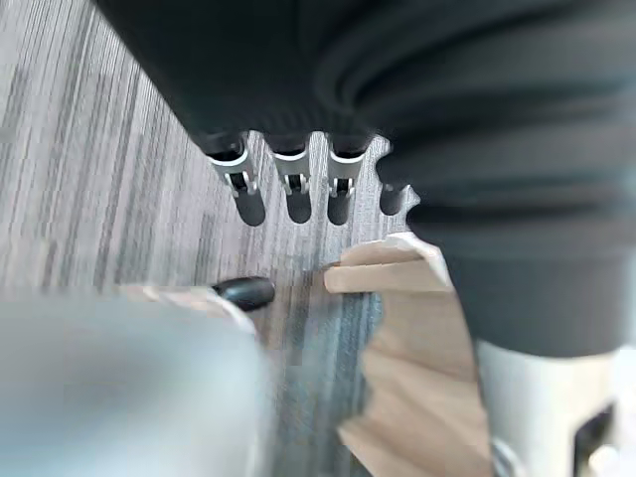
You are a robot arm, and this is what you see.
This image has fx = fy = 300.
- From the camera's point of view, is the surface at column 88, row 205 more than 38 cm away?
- yes
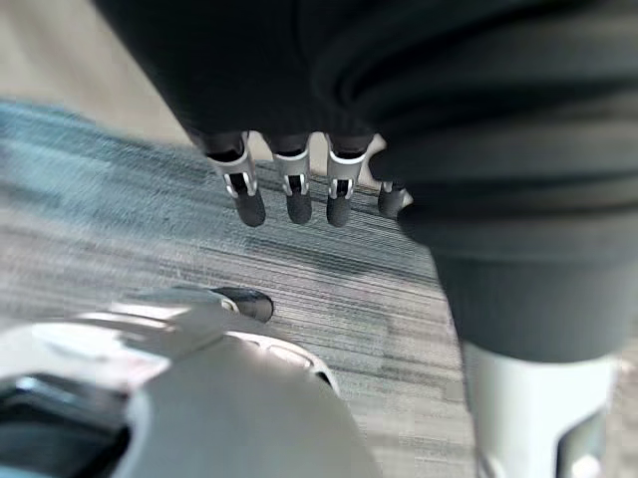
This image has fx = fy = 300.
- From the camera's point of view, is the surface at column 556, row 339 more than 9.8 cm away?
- no
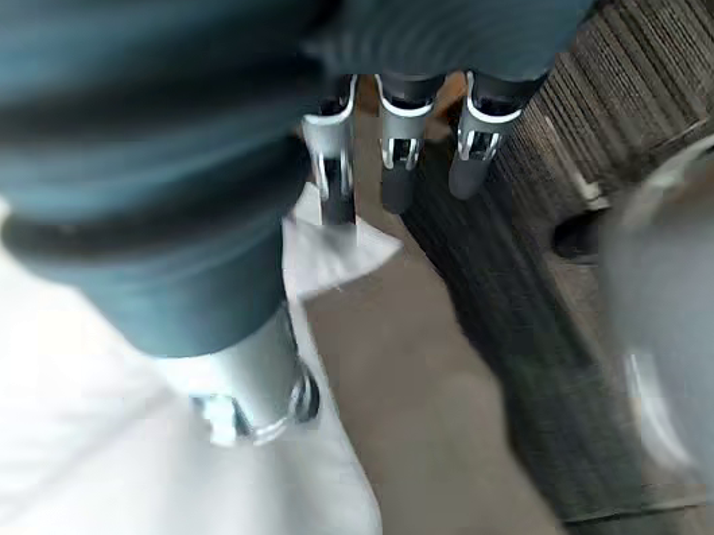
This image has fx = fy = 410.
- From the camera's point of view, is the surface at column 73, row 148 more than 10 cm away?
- no
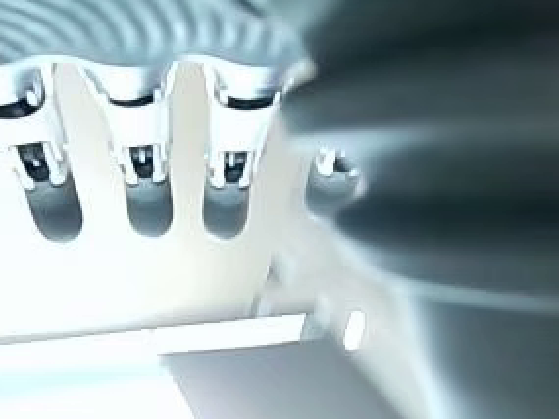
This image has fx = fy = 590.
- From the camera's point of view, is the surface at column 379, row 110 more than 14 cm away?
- no
